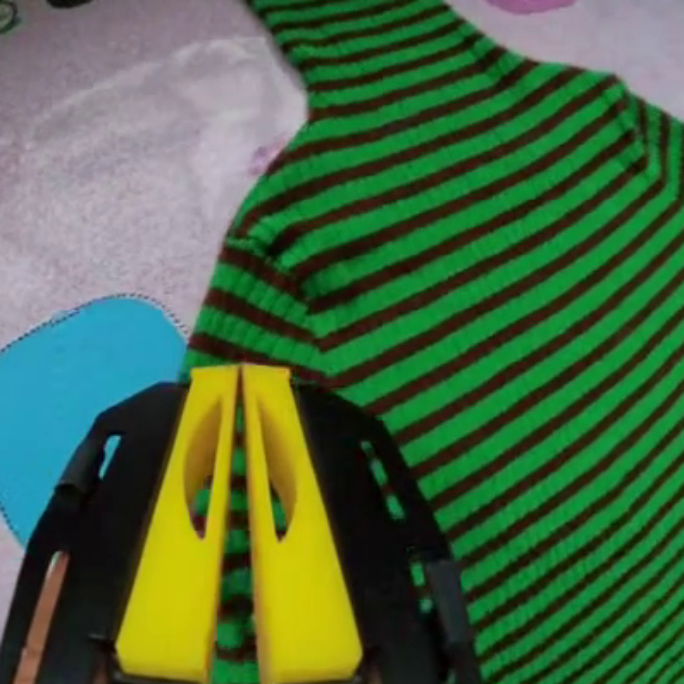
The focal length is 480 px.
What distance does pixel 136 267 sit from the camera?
0.229m

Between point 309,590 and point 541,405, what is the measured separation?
0.703 feet

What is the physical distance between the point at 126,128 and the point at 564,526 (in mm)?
326

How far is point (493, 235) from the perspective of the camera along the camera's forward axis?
0.265m

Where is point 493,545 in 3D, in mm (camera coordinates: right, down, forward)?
(82, 101, 235)

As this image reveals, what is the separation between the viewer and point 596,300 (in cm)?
27.3

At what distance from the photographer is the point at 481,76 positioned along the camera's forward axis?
28.6 cm

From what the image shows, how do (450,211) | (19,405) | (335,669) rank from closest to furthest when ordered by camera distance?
(335,669)
(19,405)
(450,211)

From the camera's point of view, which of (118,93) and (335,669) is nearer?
(335,669)

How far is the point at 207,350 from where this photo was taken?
0.703 ft

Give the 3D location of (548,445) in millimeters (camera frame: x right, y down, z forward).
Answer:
(113, 52, 250)

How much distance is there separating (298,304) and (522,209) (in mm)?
145

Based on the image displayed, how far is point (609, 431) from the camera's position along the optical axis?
260 mm

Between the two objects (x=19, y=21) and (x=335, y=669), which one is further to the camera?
(x=19, y=21)

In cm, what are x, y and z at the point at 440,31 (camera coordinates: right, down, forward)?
(7.3, -20.0, 28.6)

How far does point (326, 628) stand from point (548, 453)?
21.7 cm

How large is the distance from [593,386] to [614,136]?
16.6 cm

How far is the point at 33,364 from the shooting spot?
8.28 inches

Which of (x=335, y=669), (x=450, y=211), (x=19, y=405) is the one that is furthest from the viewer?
(x=450, y=211)

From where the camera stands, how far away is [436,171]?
10.40 inches

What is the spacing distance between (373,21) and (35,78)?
214 mm

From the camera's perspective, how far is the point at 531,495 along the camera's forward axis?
24.4 cm

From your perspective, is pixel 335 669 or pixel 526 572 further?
pixel 526 572
